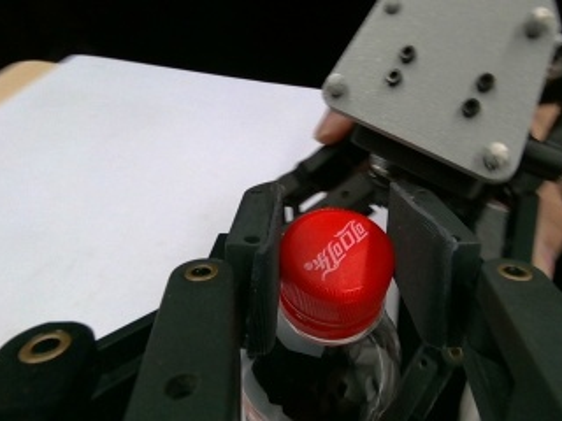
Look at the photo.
Estimate how far the red screw cap near 336,267 lies from pixel 99,95 in the physical scene. In centimetres, please.

48.9 centimetres.

Looking at this photo, is pixel 187,188 or the red screw cap near 336,267 farther from where the picture was taken?

Pixel 187,188.

Let me know the depth of pixel 176,313. In centimetres, please.

6.3 centimetres.

